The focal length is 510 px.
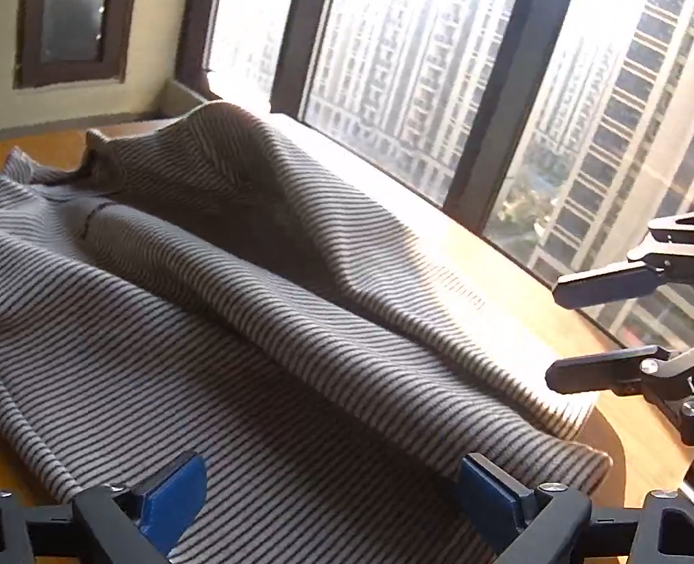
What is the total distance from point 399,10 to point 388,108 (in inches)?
10.33

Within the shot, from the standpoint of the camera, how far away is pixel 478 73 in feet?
3.344

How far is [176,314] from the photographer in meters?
0.220

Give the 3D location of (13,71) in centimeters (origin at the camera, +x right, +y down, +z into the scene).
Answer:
(-117.2, -79.5, 143.4)

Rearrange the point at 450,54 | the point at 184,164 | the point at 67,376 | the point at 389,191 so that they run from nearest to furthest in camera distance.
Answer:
the point at 67,376 < the point at 184,164 < the point at 389,191 < the point at 450,54

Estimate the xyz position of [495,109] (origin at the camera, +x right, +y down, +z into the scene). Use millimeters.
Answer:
(289, -342, 931)

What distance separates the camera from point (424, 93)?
115.0 cm

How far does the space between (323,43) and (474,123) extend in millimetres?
613

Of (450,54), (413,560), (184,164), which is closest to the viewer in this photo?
(413,560)

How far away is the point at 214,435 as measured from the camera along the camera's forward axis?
19.3 centimetres

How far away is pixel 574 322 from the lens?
15.88 inches

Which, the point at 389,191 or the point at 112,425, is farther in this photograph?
the point at 389,191

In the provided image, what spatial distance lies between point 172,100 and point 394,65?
1.029m

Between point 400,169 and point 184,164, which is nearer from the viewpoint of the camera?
point 184,164

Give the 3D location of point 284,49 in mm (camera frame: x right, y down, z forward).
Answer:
(-174, -683, 1375)

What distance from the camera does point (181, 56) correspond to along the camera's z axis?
1831 millimetres

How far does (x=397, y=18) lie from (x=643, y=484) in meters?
1.190

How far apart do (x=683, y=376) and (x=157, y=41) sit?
204.2 centimetres

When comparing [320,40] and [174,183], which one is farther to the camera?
[320,40]

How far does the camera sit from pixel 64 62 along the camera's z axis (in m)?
1.556

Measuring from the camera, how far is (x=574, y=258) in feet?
3.084

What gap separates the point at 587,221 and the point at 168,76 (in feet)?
5.496

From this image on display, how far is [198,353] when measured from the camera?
0.693 ft
